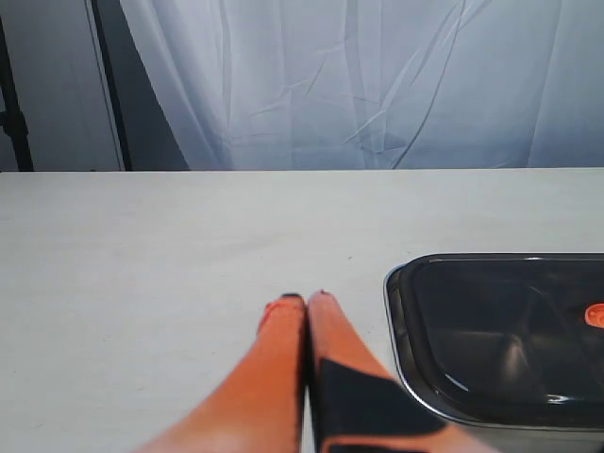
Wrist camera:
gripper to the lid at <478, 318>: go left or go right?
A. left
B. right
B
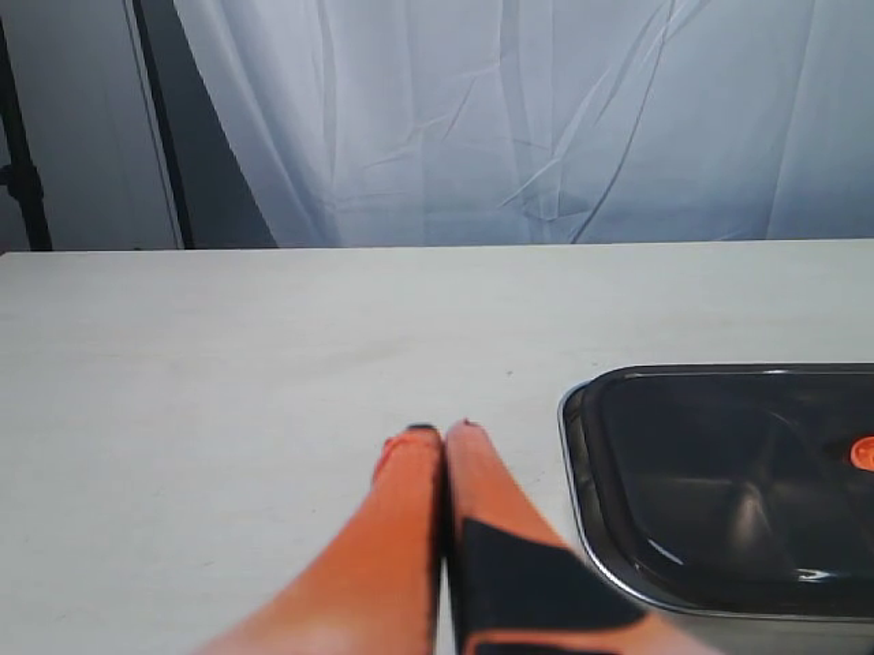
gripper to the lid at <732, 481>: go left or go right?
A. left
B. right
B
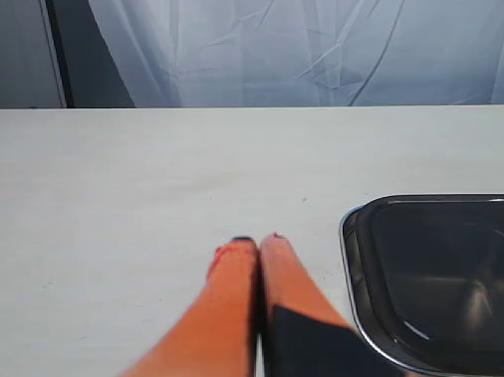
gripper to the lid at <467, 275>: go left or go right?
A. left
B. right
B
